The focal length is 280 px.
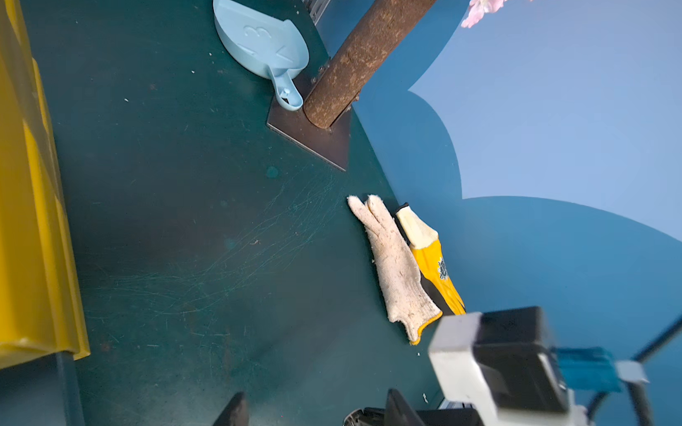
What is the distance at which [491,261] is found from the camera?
0.534m

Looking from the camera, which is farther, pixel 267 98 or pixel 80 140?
pixel 267 98

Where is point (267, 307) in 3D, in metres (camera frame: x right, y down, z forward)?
(-0.083, 0.099, 0.298)

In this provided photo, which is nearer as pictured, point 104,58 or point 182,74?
point 104,58

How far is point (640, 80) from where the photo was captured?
1.223 ft

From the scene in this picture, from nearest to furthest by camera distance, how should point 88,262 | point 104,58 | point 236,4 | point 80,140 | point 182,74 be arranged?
1. point 88,262
2. point 80,140
3. point 104,58
4. point 182,74
5. point 236,4

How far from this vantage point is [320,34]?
58.0 centimetres

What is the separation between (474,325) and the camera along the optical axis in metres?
0.145

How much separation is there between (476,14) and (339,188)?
242 millimetres

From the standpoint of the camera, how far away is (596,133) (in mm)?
408

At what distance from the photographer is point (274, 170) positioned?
1.205 ft

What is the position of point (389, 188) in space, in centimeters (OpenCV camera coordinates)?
(8.6, -3.9, 52.4)

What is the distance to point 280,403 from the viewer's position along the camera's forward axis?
27.3 cm

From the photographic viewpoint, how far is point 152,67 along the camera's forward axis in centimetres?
30.7

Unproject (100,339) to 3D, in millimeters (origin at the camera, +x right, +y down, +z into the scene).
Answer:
(-194, 95, 202)

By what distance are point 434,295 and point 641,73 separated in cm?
35.7

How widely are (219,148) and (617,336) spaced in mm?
633

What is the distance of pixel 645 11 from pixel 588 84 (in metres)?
0.073

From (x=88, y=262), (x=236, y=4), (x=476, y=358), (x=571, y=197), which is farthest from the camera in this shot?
(x=571, y=197)

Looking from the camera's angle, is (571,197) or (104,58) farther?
(571,197)

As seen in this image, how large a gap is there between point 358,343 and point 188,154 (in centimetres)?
29.9

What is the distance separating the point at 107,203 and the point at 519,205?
1.842 ft

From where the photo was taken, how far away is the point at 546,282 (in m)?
0.492
